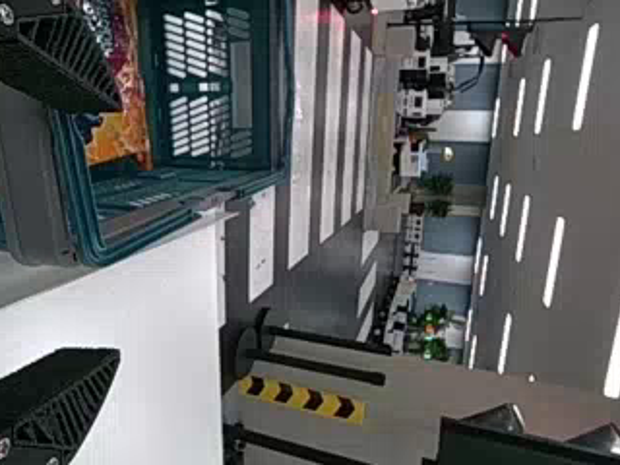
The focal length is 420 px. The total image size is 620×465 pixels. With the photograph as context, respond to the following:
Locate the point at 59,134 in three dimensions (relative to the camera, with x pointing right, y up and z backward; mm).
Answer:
(-113, 44, -179)

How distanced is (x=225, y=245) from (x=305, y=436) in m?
1.29

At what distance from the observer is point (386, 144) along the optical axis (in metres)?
7.34

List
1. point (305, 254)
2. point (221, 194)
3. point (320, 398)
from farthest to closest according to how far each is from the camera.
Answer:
point (305, 254) > point (320, 398) > point (221, 194)

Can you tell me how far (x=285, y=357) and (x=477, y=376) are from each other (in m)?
1.35

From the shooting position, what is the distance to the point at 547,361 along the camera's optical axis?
5.78 metres

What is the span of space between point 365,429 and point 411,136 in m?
7.67

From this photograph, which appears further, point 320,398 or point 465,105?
point 465,105

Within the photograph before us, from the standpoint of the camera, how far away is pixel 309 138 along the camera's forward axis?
3.55 m

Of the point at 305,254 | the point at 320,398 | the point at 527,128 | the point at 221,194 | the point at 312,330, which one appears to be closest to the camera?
the point at 221,194

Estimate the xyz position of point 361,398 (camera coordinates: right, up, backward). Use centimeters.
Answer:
(30.6, -100.6, -257.8)

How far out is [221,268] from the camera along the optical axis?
228.0 cm

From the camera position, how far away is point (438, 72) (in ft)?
29.92

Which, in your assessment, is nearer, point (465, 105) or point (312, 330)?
point (312, 330)

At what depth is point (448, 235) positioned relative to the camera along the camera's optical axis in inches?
571.39

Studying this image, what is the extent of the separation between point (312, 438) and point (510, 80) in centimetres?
1157.7

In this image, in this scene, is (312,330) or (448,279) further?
(448,279)

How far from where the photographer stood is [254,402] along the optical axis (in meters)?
2.67

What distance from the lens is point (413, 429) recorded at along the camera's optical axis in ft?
7.82

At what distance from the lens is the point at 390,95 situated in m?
7.21

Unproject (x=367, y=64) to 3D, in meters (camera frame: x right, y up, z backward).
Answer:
(0.766, 2.282, -5.763)

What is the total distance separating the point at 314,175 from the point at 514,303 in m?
6.03

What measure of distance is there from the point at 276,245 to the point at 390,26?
14.870 feet
